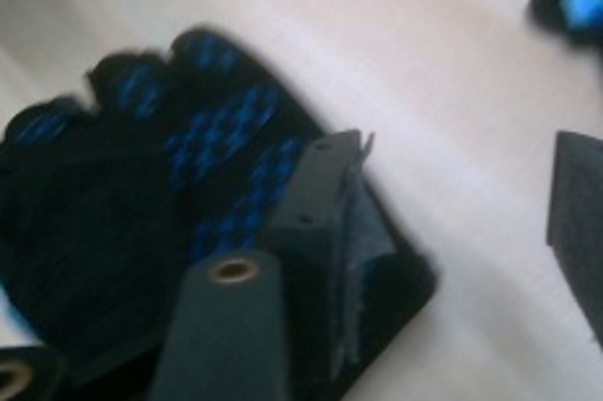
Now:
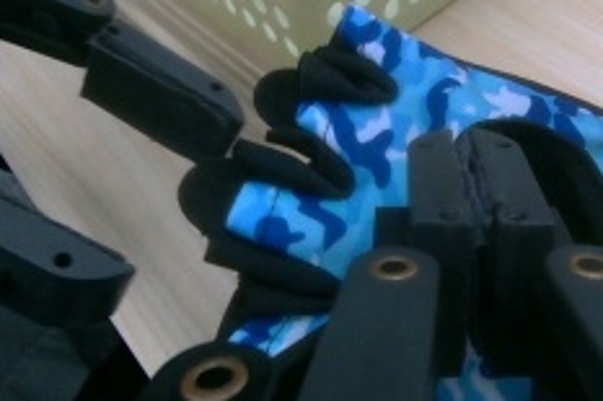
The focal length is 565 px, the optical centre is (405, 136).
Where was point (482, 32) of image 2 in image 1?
out of view
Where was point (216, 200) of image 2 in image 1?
moved
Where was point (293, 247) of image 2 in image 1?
moved
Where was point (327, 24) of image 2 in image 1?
out of view
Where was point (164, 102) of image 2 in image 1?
moved
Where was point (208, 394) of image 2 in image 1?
on the gripper
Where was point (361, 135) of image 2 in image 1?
moved
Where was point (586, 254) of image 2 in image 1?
on the gripper
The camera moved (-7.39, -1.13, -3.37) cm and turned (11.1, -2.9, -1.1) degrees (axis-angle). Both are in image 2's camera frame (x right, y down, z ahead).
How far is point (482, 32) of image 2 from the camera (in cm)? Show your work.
Same point in image 1: out of view, so can't triangulate
Depth by eye ≈ 26.4 cm
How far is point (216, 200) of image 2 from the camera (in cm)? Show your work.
Same point in image 1: it moved, so can't triangulate
Depth by eye ≈ 10.8 cm
